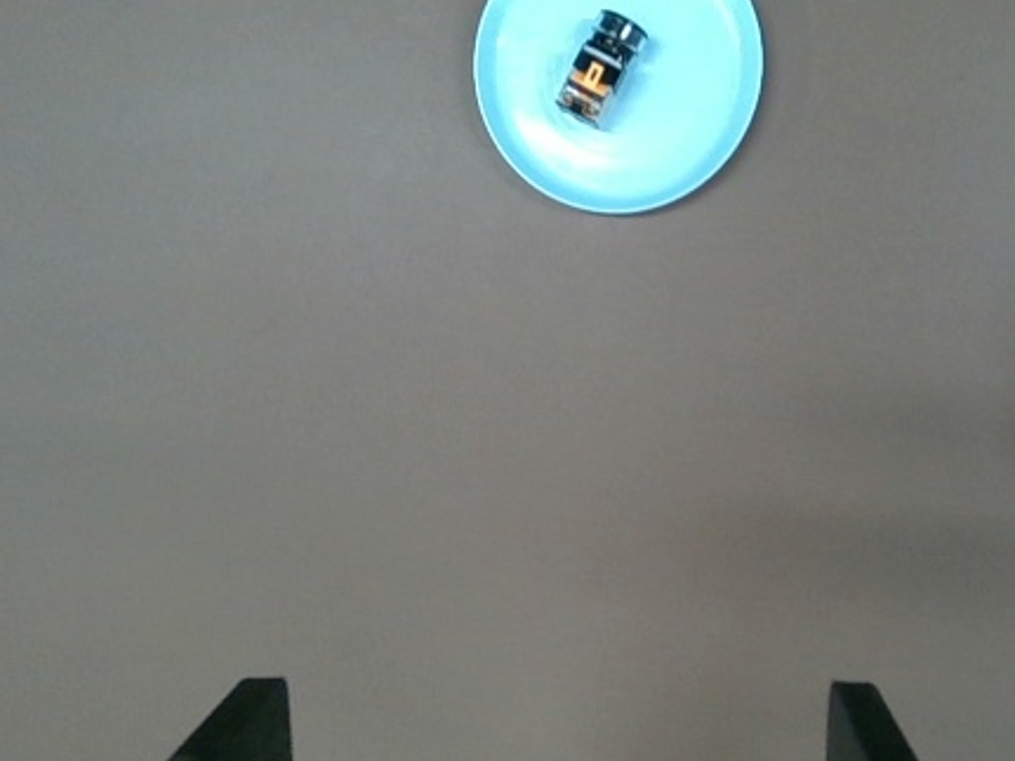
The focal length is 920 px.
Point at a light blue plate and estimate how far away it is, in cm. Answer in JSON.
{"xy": [681, 111], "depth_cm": 59.7}
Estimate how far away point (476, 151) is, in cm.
61.6
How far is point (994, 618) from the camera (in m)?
0.635
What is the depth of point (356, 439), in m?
0.652
